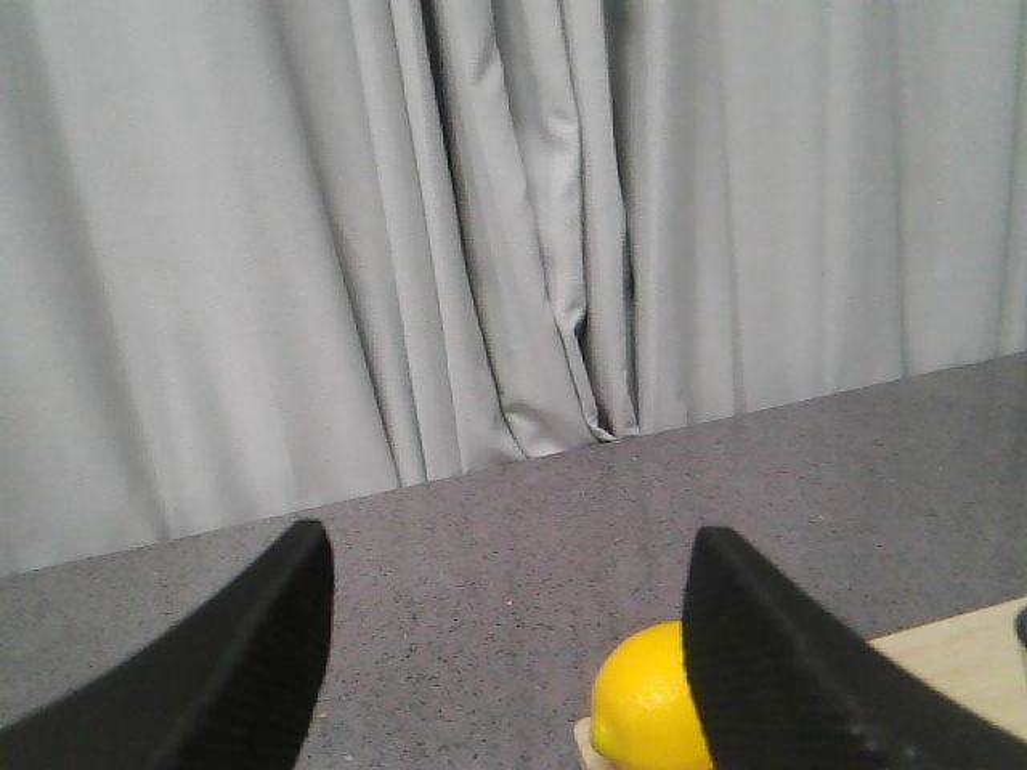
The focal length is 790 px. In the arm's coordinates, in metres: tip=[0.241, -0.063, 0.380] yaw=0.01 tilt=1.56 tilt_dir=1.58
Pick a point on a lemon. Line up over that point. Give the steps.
Lemon: pixel (647, 729)
Where the gripper would land: below the image
Offset right in the image ≈ 0.038 m
Offset up in the image ≈ 0.171 m
Image right, in the arm's axes = (cos(yaw), sin(yaw)) = (cos(0.01), sin(0.01)) = (1.000, 0.010)
Image up, in the arm's axes = (-sin(yaw), cos(yaw)) = (-0.010, 1.000)
Move = offset right · image right + offset up · image up = 0.038 · (1.000, 0.010) + 0.171 · (-0.010, 1.000) = (0.036, 0.171) m
New position = tip + move = (0.241, -0.063) + (0.036, 0.171) = (0.277, 0.108) m
Length of the move = √(0.036² + 0.171²) = 0.175 m
Lined up before moving (within 0.02 m)? 0.175 ≥ 0.02, so no
